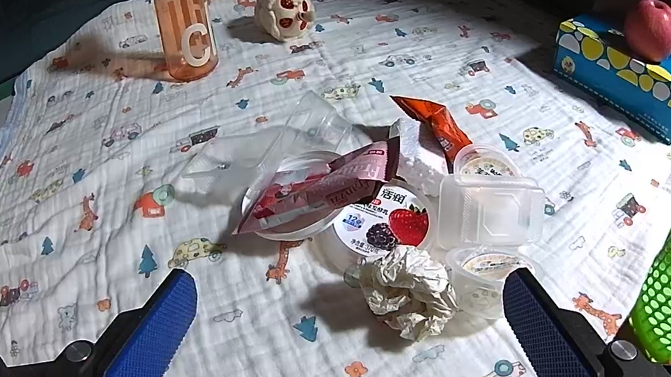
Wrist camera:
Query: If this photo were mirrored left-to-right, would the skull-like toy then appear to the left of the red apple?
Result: No.
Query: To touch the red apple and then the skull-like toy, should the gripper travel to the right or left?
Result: Left.
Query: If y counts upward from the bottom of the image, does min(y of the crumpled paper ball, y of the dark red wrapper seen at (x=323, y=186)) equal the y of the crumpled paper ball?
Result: Yes.
